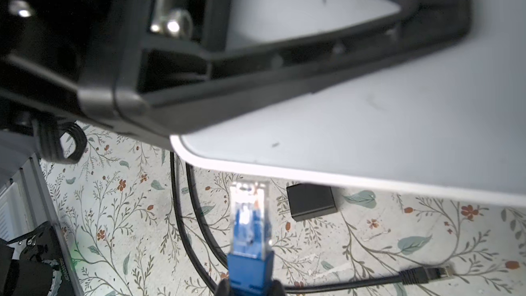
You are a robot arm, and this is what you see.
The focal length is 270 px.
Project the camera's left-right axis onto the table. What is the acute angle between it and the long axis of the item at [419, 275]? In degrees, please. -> 4 deg.
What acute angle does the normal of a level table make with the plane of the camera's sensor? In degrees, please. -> 57 deg.
